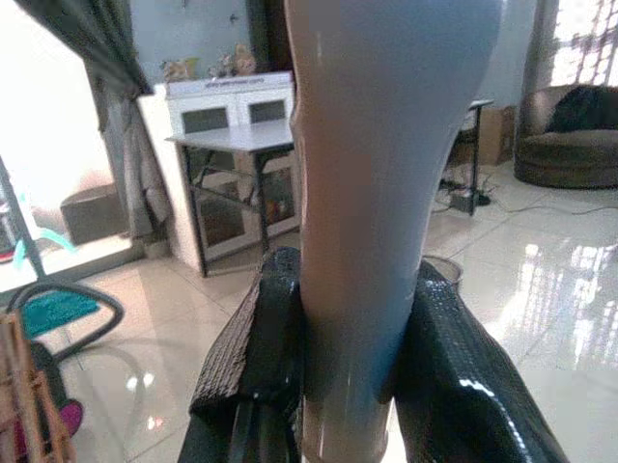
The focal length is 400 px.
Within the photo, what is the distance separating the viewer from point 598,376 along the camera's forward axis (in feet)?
3.480

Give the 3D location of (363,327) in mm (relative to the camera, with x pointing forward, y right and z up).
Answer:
(66, 8, -16)

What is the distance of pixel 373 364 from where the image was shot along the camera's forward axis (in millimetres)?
70

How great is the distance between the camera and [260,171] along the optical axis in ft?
3.841

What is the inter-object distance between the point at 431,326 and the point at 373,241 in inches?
0.90

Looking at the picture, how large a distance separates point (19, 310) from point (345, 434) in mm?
1159

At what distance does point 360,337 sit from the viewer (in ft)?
0.220

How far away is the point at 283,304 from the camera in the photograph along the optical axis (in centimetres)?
6.8

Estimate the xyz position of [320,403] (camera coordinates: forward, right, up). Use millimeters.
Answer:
(76, 1, -33)

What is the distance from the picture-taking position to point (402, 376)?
7.4cm

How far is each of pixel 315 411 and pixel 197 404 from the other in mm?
25

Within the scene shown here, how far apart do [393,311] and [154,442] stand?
1128 mm

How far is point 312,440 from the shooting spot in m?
0.082

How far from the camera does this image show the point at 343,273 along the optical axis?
6.2cm

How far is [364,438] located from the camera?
8.5 cm

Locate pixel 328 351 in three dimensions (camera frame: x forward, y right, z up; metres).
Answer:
(0.069, 0.003, -0.021)
